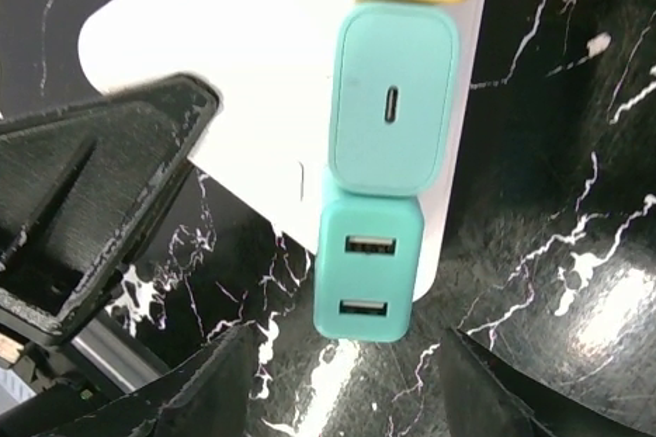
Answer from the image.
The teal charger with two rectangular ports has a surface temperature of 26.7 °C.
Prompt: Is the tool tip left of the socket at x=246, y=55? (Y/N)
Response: N

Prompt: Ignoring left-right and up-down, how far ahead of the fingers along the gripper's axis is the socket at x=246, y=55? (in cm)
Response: Close to 6.6 centimeters.

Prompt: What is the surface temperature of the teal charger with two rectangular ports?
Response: Its surface temperature is 26.7 °C.

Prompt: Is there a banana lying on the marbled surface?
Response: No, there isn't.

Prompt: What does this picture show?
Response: It shows two teal USB chargers on a white object over a black marbled surface, with dark gripper parts at the edges.

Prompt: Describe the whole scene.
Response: Two teal USB chargers sit end to end on a white object, which rests on a dark, shiny surface with white marble-like veins. One charger has a single small oval port and the other has two rectangular ports. Worn black gripper parts show at the left and along the bottom edge.

